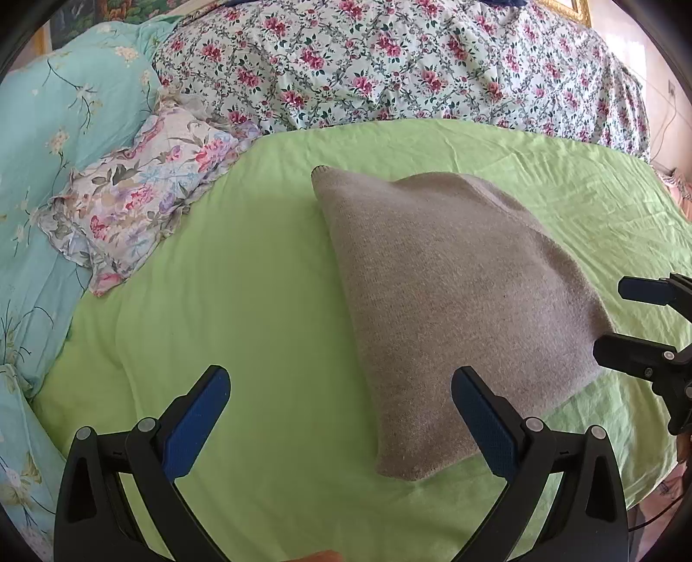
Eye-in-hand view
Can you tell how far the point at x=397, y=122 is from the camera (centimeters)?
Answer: 46.3 centimeters
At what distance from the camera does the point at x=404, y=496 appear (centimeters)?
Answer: 14.2 centimeters
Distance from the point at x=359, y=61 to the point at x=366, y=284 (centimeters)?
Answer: 46.7 centimeters
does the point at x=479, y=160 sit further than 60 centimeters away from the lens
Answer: nope
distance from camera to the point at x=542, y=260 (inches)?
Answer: 7.7 inches
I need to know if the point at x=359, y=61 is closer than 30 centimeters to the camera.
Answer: nope
